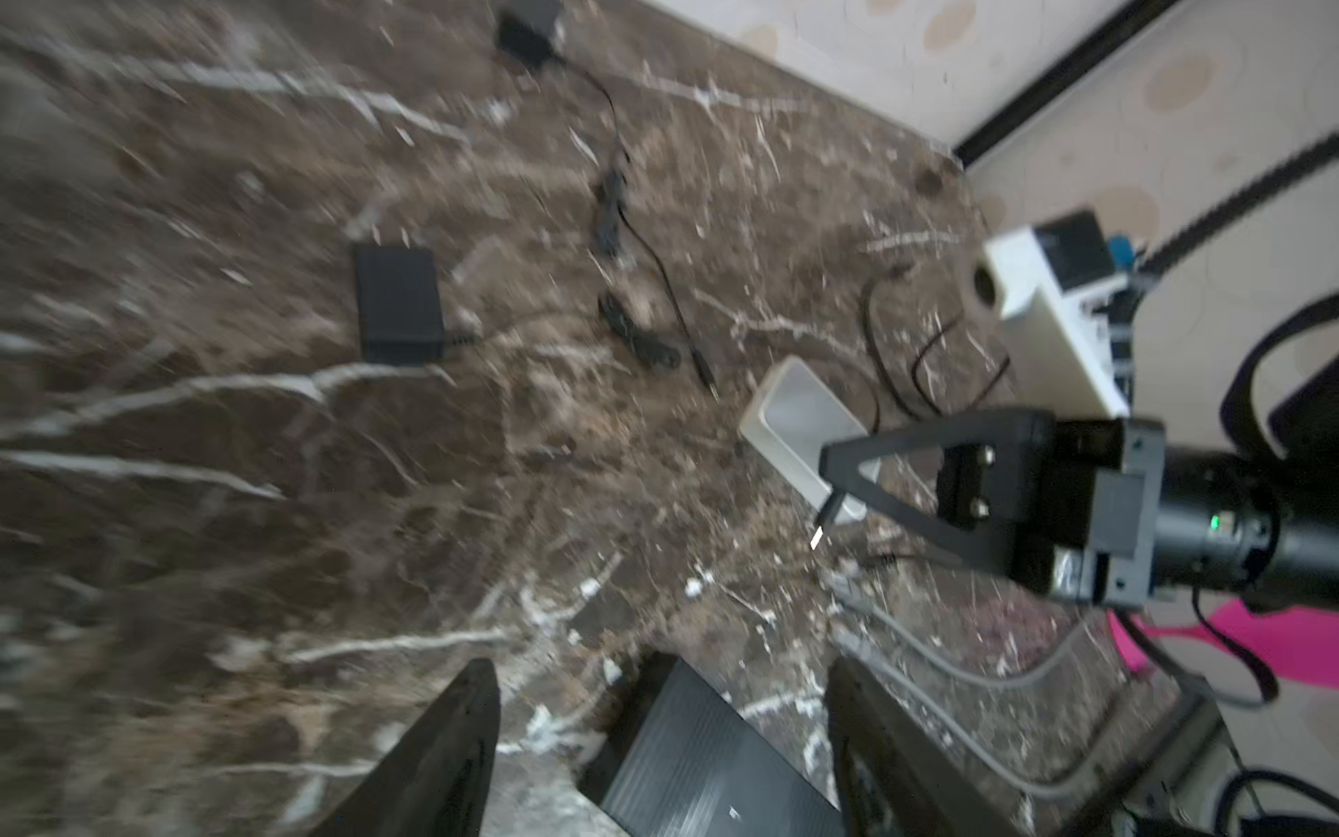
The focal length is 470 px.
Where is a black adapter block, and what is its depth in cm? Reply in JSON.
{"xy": [402, 326], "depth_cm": 23.0}
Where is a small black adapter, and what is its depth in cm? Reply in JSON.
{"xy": [532, 33], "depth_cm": 32.2}
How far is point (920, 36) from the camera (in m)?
0.57
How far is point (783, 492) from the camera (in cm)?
32.9
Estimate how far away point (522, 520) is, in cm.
24.0
